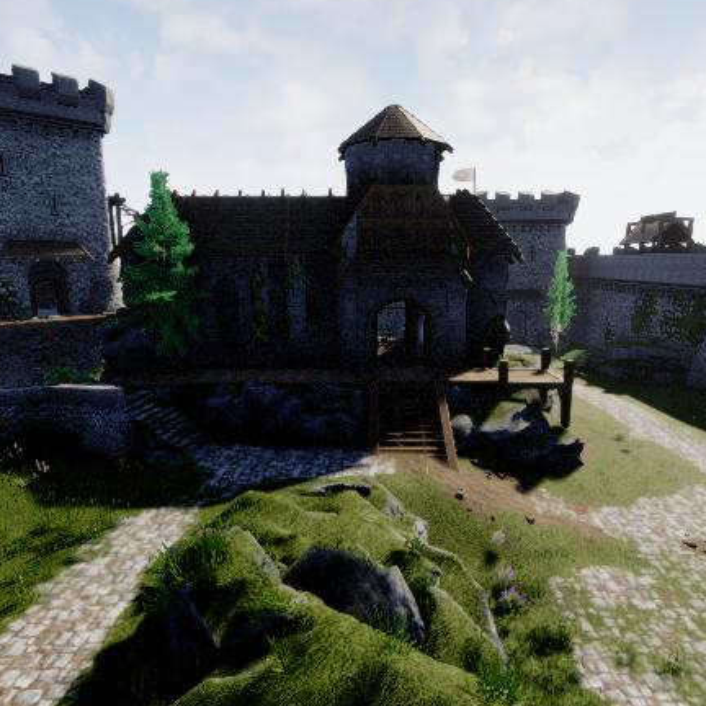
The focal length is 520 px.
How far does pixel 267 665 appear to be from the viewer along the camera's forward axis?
7.26 meters

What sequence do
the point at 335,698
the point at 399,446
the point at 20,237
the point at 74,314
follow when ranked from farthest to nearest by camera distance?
the point at 74,314 → the point at 20,237 → the point at 399,446 → the point at 335,698

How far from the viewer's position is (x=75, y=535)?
14.5 metres

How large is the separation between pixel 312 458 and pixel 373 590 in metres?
9.72

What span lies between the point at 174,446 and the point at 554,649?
49.1ft

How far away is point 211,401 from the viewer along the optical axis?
22.5 m

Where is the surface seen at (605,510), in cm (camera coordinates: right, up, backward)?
(978, -611, -2008)

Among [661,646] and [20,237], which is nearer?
[661,646]

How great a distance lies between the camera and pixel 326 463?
1975cm

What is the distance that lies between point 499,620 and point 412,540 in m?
3.63

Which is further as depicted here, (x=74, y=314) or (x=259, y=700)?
(x=74, y=314)

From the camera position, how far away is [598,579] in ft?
51.4

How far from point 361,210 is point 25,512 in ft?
60.1

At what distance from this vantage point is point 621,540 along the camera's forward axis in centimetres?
1793

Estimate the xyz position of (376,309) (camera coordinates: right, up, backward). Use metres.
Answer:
(1.17, 2.13, -25.91)

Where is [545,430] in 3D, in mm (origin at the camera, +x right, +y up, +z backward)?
(8682, -3513, -23550)

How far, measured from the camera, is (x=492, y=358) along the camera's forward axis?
29.6 m

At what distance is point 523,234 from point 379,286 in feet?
130

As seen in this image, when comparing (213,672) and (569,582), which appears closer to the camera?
(213,672)

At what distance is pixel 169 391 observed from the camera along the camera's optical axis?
24.1 metres

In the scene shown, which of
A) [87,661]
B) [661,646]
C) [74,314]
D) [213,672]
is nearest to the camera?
[213,672]

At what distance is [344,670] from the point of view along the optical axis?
716 cm

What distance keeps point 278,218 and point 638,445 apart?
2258cm
